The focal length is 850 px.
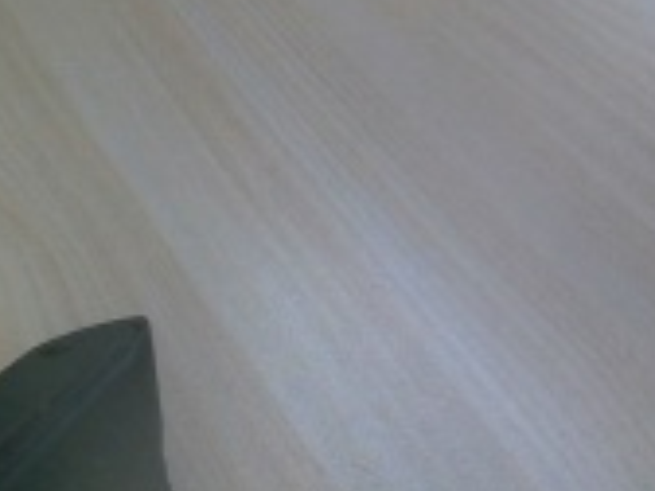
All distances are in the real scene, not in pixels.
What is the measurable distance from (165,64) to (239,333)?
0.08 metres

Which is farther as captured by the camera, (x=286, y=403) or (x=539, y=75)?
(x=539, y=75)

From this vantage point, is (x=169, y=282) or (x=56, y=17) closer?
(x=169, y=282)

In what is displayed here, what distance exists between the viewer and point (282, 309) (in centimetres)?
16.7

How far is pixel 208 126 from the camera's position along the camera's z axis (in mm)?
197

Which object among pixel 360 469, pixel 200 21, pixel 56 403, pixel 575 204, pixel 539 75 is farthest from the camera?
pixel 200 21

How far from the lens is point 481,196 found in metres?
0.18

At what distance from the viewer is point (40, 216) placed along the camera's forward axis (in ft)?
0.62

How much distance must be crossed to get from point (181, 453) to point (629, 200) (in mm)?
101

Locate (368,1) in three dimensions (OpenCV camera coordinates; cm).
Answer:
(1.1, -6.0, 21.5)

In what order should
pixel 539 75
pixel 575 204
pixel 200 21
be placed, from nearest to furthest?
pixel 575 204 < pixel 539 75 < pixel 200 21

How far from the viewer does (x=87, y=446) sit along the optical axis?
0.257 ft

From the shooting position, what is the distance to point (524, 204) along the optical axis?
0.569 feet

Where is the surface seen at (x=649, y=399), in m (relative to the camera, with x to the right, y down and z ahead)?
(0.058, 0.028, 0.145)

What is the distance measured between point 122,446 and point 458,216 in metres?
0.10

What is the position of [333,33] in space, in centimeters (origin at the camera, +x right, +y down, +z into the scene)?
(0.2, -5.1, 21.0)

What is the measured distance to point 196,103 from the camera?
20.2 cm

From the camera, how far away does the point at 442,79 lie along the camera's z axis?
0.20 meters

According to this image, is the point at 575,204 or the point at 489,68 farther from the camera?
the point at 489,68

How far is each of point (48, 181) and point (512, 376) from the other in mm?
108

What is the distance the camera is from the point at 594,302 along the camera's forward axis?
15.8 centimetres

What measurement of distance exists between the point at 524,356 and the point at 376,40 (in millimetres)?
91
